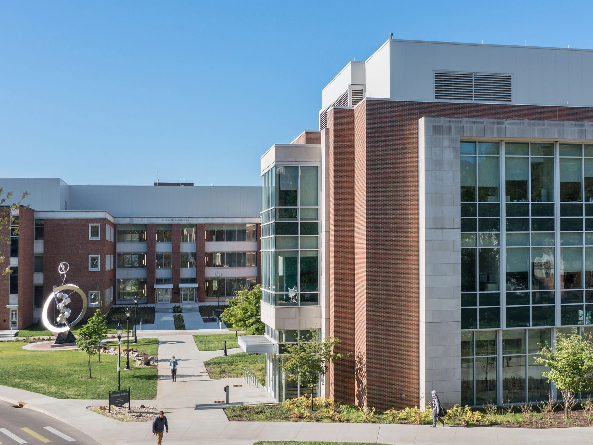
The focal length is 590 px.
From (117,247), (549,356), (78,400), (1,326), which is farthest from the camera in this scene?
(117,247)

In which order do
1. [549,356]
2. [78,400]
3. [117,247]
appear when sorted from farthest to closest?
[117,247] → [78,400] → [549,356]

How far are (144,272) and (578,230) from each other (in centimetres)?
5544

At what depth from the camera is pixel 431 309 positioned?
74.9ft

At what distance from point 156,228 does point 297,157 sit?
4728cm

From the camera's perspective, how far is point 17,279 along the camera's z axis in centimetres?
5294

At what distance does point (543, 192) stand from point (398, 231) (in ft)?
21.7

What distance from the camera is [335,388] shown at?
24524 millimetres

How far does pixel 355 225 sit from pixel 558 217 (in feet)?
28.0

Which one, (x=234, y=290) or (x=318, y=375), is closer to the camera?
(x=318, y=375)

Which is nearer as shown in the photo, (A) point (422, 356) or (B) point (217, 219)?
(A) point (422, 356)

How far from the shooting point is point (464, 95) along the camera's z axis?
2639 cm

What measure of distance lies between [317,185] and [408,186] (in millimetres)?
4900

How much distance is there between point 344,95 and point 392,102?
6.62 m

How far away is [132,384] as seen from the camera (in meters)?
31.9

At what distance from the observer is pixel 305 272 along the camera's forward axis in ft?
87.1

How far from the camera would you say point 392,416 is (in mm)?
22293

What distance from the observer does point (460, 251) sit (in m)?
23.6

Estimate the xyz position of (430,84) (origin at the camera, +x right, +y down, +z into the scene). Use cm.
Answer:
(599, -618, 2604)

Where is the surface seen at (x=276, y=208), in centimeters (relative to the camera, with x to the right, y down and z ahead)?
(-91, -64, 2662)

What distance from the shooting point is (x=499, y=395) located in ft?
78.2

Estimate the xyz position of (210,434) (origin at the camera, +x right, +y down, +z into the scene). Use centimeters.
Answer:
(-318, 784, 2167)
